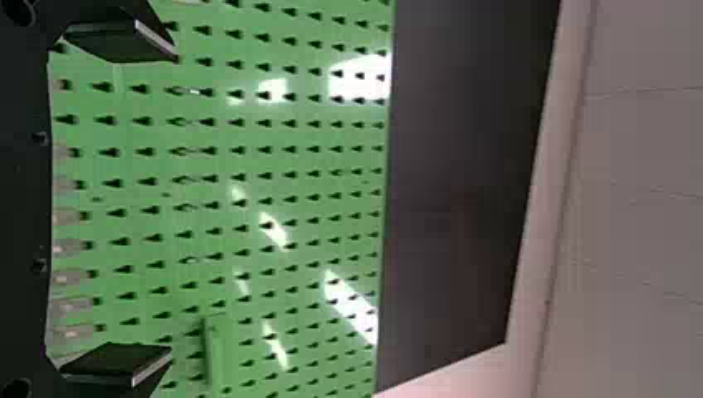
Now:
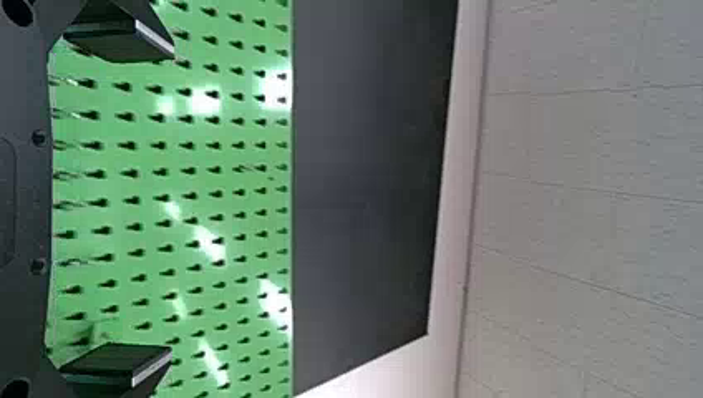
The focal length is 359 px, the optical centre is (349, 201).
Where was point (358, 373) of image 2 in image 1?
[437, 376]
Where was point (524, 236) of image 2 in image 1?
[626, 246]
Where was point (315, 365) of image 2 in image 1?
[397, 364]
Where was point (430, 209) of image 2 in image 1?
[518, 213]
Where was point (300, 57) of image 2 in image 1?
[397, 56]
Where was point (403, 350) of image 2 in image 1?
[482, 356]
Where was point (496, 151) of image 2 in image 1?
[595, 152]
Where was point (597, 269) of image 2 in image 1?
out of view
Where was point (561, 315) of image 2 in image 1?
[669, 339]
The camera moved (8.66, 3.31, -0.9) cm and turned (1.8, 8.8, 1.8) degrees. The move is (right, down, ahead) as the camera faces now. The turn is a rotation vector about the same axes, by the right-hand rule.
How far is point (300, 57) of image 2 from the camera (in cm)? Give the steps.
In image 1: (397, 56)
Lens distortion: small
Without the rotation = (397, 56) rotated by (-1.8, -8.8, -1.8) degrees = (337, 69)
Shift in x = 337 - 300 = 37 px
Pixels from centre = 337 - 349 = -12 px
Depth = (focal length × move right - pixels from centre × move ahead) / shift = (359 × 8.66 - (-12) × (-0.9)) / 37 = (3108.94 - 10.8) / 37 = 3098.14 / 37 = 83.7 cm
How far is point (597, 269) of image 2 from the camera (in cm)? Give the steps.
In image 1: out of view, so can't triangulate
Depth by eye ≈ 110.0 cm
